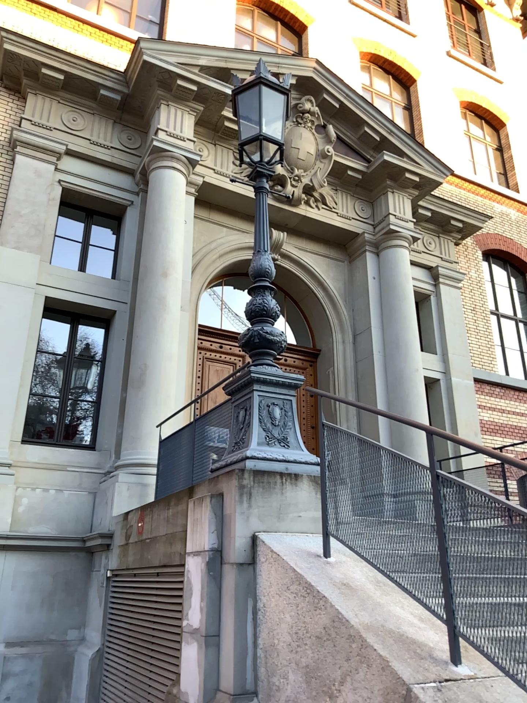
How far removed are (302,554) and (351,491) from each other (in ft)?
1.46

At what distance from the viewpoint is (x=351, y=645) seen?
2545mm

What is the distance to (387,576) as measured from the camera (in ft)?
9.59

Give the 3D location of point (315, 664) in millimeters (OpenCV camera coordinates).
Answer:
(253, 1520, 2762)

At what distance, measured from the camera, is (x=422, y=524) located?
8.87ft

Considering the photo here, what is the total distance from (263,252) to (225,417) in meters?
1.37

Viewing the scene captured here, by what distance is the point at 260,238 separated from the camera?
4.71 metres

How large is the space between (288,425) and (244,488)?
2.15 feet

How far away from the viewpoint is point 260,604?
3324 mm

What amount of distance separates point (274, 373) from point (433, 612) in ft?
6.93

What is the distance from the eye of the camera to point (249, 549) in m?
3.48

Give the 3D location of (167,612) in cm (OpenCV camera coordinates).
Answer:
(-67, 188, 409)

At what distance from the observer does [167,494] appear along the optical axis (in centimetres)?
471

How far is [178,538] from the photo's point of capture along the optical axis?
4.02m

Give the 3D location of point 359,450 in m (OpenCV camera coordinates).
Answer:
(0.55, 0.60, 3.28)

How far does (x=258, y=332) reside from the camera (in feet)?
14.9

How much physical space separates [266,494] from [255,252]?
197 cm
